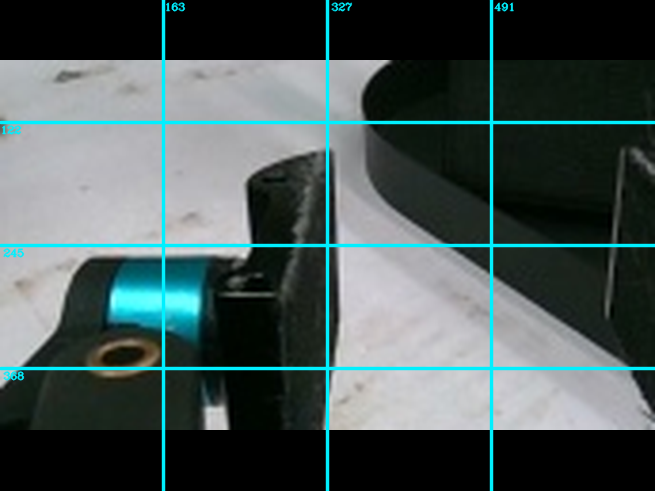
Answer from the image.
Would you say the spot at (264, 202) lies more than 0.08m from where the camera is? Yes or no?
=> yes
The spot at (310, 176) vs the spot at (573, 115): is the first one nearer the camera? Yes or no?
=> yes
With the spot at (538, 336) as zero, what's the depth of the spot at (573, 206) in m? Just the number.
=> 0.050
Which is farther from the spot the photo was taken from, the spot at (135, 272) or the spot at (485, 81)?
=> spot at (485, 81)
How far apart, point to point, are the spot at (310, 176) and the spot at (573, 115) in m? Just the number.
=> 0.231
